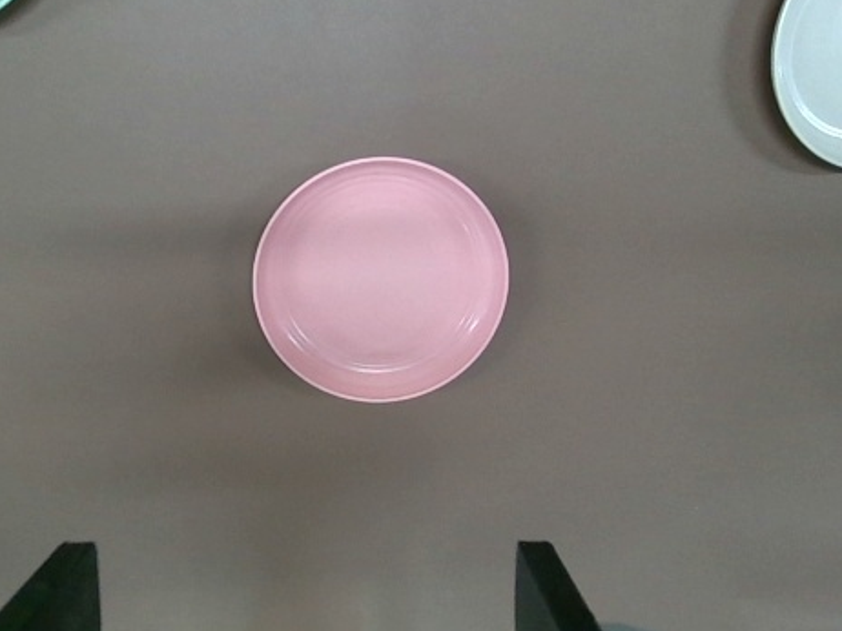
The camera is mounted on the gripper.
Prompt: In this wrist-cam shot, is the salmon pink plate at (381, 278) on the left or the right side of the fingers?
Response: right

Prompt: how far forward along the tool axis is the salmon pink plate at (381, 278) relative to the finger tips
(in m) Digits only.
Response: 0.408

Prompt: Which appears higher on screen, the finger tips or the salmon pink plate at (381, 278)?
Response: the salmon pink plate at (381, 278)

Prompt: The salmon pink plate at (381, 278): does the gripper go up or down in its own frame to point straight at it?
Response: up

